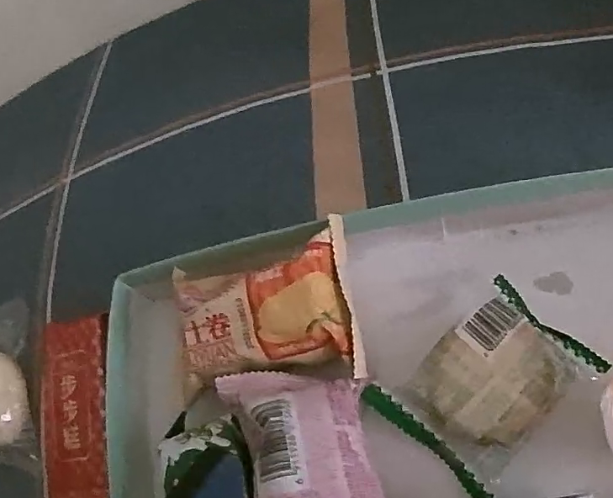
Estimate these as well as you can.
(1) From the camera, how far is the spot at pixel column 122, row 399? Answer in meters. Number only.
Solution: 0.238
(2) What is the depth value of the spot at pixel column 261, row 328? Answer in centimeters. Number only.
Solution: 20.4
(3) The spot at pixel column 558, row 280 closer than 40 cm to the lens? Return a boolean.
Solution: True
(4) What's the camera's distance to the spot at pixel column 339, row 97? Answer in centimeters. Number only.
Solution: 29.9
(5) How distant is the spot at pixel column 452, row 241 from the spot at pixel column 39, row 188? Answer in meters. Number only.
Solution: 0.316
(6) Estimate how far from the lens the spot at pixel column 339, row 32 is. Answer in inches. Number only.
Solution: 12.9
